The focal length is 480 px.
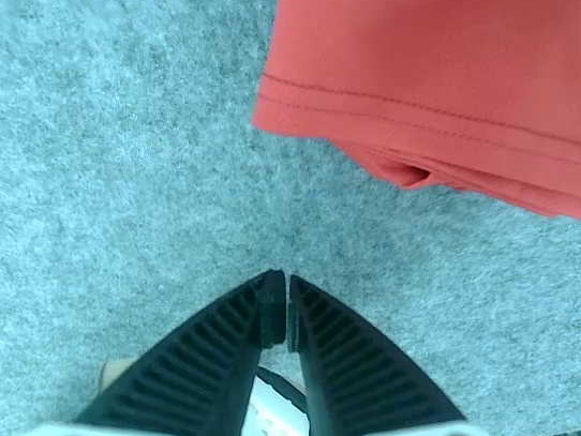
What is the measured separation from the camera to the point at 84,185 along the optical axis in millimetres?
219

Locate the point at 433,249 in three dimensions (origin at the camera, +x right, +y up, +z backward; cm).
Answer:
(6.5, -1.4, -21.7)

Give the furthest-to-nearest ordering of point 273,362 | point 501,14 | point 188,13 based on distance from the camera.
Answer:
point 273,362 → point 188,13 → point 501,14

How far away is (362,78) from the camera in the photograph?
0.145 m

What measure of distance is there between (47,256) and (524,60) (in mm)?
220

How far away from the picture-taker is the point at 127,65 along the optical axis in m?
0.191

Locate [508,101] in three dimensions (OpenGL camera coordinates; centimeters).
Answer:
(6.6, 3.5, -14.3)

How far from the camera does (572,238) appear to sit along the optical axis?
208mm

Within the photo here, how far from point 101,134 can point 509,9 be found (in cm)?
16.0

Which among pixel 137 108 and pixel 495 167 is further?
pixel 137 108

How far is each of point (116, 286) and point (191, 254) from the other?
0.044 metres

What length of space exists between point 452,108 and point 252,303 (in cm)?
8.5

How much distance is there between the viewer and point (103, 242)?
9.14 inches

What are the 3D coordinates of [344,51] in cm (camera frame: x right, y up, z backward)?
(1.6, 4.9, -14.0)

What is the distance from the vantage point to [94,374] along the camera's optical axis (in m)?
0.276

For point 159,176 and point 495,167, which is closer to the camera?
point 495,167

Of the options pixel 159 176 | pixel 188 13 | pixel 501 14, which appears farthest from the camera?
pixel 159 176

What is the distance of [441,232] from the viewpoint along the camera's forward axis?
21.3 centimetres

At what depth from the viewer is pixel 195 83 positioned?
0.627 ft

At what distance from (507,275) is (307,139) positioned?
0.113 meters

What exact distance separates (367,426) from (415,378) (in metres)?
0.015

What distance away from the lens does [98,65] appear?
0.630ft
